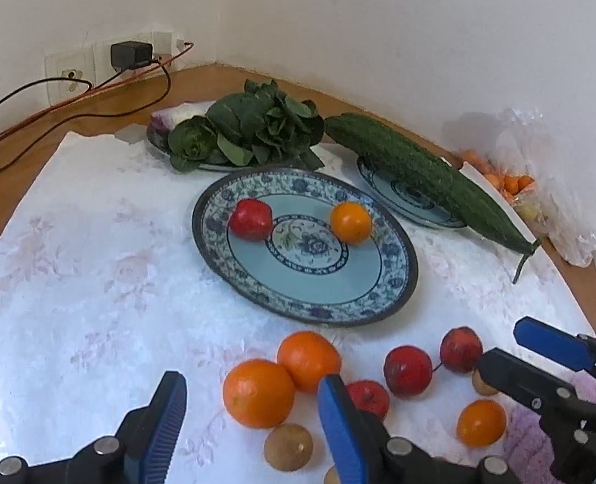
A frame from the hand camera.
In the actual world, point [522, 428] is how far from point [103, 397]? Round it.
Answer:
29 cm
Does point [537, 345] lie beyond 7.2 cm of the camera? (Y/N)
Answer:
Y
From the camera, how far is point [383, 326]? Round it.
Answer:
23 cm
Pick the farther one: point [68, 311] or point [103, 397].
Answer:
Point [68, 311]
